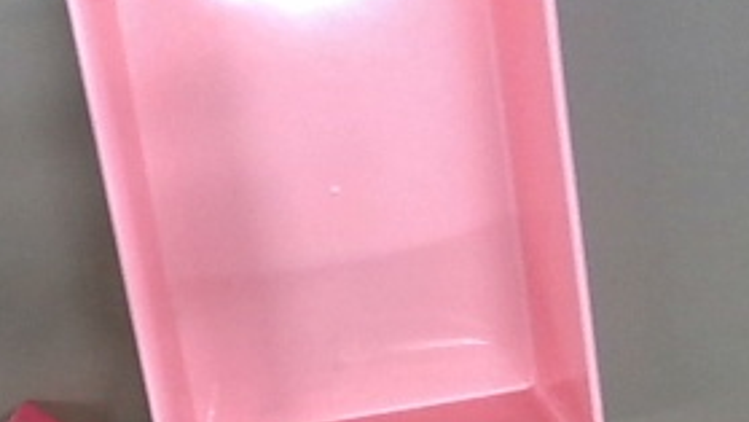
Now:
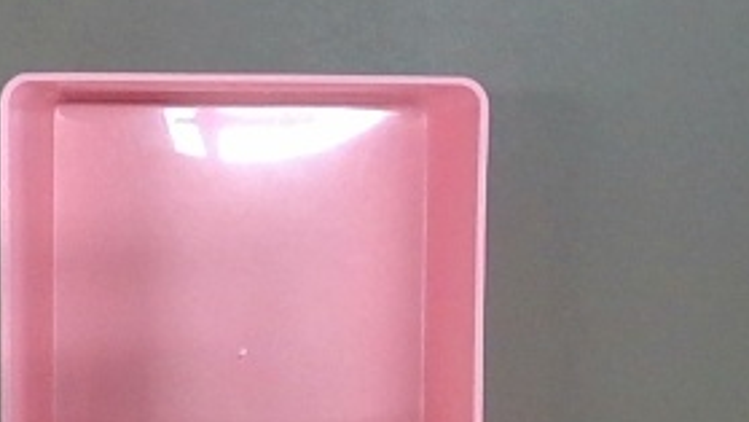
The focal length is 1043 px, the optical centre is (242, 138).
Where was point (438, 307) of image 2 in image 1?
[518, 116]
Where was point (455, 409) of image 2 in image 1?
[549, 210]
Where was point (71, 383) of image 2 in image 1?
[179, 245]
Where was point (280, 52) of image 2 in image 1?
out of view
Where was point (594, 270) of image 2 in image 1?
[665, 53]
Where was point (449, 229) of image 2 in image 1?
[519, 40]
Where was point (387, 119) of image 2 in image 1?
out of view
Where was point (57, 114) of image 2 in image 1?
out of view
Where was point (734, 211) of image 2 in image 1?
out of view
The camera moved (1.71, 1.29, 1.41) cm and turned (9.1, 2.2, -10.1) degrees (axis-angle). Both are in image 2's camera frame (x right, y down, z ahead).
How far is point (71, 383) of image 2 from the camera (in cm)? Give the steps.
In image 1: (179, 245)
Lens distortion: small
Without the rotation = (179, 245) rotated by (-9.1, -2.2, 10.1) degrees = (103, 400)
Shift in x = 103 - 71 = 32 px
Pixels from centre = 103 - 242 = -139 px
Depth = (focal length * move right - pixels from centre * move ahead) / shift = (1043 * 1.71 - (-139) * 1.41) / 32 = (1783.53 - (-195.99)) / 32 = 1979.52 / 32 = 61.9 cm
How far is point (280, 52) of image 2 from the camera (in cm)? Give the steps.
In image 1: out of view, so can't triangulate
Estimated depth ≈ 60.6 cm
